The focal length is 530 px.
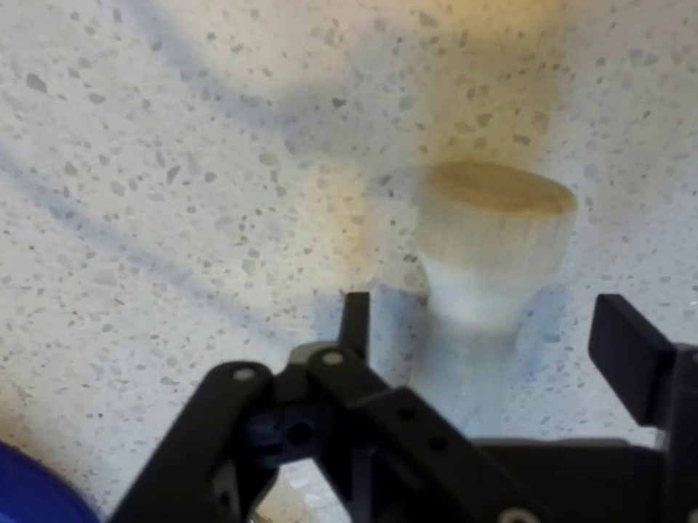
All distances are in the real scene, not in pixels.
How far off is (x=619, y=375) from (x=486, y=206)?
0.063 metres

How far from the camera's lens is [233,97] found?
0.473 ft

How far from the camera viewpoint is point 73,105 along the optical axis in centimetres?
14.4

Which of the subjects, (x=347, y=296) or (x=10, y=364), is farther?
(x=10, y=364)

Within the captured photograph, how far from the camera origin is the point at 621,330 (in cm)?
14.0

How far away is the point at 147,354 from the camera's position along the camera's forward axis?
176 millimetres

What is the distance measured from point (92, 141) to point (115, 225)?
0.079 feet

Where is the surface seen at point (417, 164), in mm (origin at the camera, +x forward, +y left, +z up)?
(153, -20, 28)

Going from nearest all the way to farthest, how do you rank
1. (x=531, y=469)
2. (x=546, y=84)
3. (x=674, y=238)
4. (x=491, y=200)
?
(x=531, y=469)
(x=491, y=200)
(x=546, y=84)
(x=674, y=238)

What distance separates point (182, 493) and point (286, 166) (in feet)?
0.306

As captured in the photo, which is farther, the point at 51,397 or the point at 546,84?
the point at 51,397

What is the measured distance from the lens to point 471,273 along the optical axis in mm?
128

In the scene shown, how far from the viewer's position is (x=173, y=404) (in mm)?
185

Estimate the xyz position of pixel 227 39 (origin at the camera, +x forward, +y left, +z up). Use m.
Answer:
(0.138, 0.031, 0.057)

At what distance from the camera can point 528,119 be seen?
14.9cm

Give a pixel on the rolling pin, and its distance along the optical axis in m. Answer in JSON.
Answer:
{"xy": [494, 246], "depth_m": 0.124}

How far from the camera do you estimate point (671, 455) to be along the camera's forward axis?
0.080 m

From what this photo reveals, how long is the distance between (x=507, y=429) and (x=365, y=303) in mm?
87
